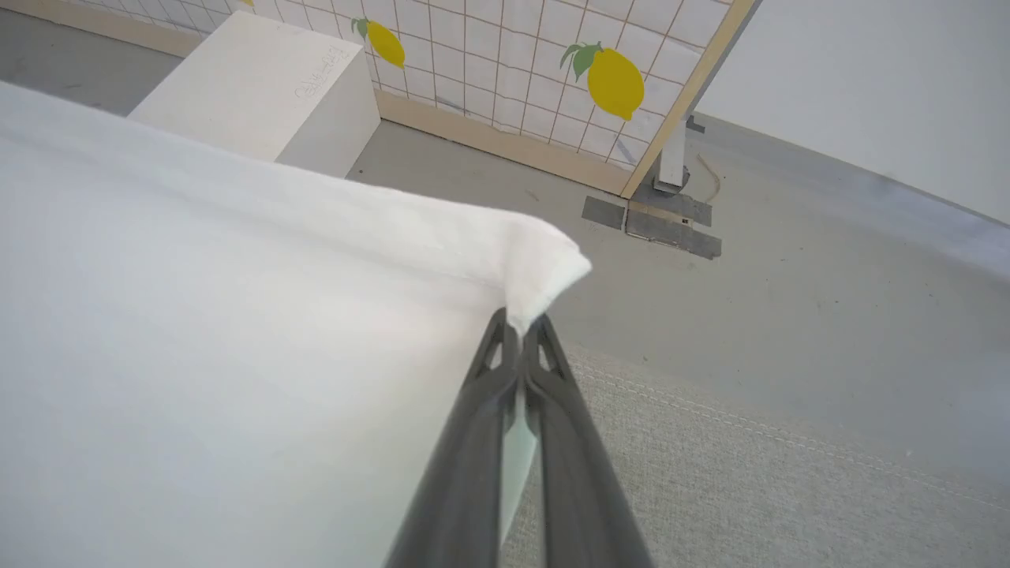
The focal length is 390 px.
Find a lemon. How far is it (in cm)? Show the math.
Position in the image: (615, 81)
Edge pixels: (575, 44), (638, 107)
Size in pixels = √((638 - 575)² + (107 - 44)²) = 89 px
Physical size ≈ 12.0 cm
Depth = focal length × physical size / size in pixels = 390 × 12.0 / 89 = 52.6 cm
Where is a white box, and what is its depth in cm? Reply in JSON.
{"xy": [268, 95], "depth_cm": 52.4}
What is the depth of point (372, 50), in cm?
58.4
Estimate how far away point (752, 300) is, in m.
0.629
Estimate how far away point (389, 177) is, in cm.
66.7
